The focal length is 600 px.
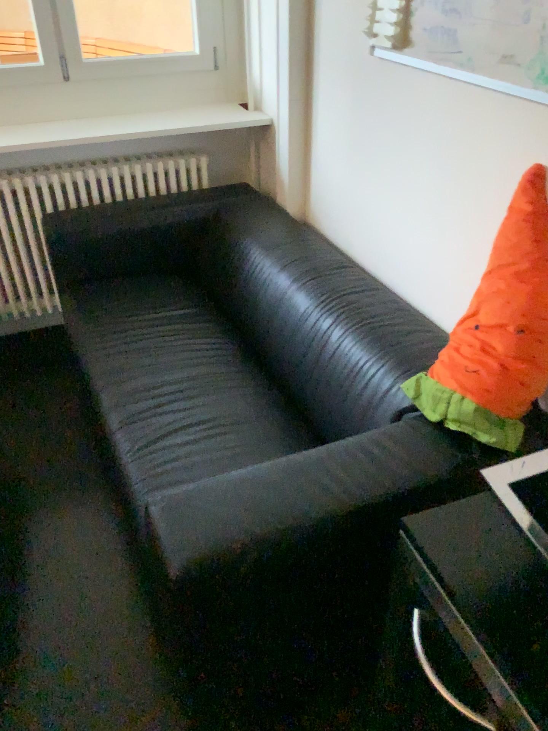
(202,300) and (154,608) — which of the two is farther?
(202,300)

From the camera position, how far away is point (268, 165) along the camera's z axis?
2.68 metres

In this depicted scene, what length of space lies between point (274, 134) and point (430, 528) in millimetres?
1968

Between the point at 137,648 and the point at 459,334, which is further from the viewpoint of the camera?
the point at 137,648

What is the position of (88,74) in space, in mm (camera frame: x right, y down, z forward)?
(-747, -1147, 2449)

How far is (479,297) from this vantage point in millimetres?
1259

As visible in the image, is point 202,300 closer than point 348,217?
No

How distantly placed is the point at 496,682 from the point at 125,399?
1.30 meters

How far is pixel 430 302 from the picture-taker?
5.36 feet

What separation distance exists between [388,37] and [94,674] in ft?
5.74

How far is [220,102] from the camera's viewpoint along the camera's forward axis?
2643 millimetres

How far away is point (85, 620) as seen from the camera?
5.25ft

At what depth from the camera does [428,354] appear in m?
1.48

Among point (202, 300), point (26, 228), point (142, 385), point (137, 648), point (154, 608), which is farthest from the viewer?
point (26, 228)

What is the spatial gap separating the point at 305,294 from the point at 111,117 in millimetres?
1297

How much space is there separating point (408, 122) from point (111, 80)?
57.9 inches

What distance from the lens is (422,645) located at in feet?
2.28

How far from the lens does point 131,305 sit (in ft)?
7.13

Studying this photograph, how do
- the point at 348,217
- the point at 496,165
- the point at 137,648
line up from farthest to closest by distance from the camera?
the point at 348,217 > the point at 137,648 > the point at 496,165

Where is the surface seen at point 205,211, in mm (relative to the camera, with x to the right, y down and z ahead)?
(-266, -578, 2389)

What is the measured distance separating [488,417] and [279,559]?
0.48 m

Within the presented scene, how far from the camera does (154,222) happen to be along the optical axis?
233 centimetres

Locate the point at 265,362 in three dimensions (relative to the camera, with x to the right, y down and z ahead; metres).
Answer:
(-0.02, 0.02, 1.92)
